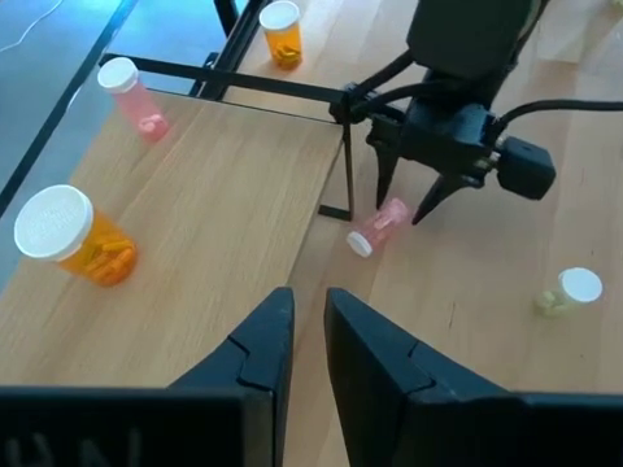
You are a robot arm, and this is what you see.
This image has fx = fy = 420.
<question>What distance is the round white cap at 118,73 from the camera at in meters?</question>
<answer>0.282</answer>
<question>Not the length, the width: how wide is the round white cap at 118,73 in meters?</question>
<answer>0.027</answer>
